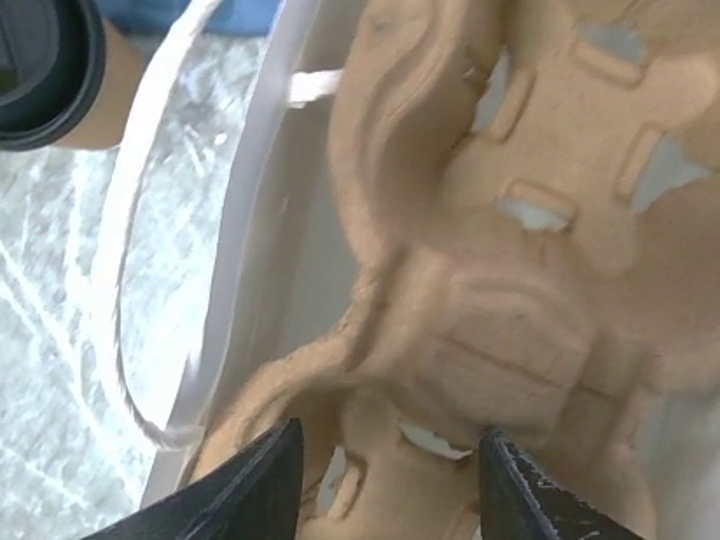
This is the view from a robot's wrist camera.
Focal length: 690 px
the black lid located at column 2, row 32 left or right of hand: Left
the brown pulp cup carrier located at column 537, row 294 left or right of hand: Right
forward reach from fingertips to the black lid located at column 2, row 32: 20 centimetres
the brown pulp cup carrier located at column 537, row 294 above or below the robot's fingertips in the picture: Above
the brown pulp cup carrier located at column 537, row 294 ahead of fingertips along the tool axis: 2 centimetres
